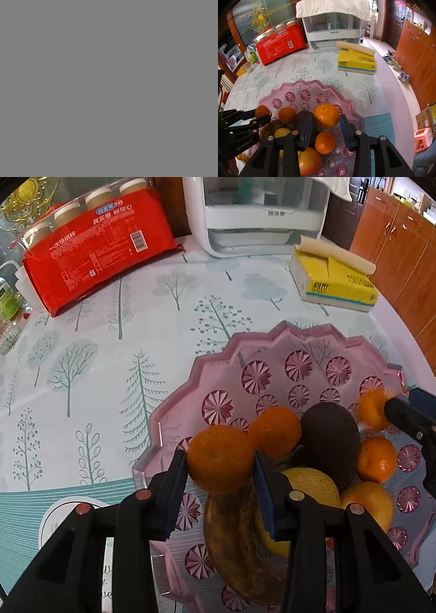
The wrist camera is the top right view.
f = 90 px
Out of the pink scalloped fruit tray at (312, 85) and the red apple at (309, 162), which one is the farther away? the pink scalloped fruit tray
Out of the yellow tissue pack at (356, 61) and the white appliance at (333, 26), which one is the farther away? the white appliance
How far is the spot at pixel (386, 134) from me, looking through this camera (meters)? 0.16 meters
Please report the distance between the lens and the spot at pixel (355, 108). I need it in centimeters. 21 centimeters
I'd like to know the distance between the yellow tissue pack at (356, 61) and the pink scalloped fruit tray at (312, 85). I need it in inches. 6 inches
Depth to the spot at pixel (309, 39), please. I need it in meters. 0.33 meters
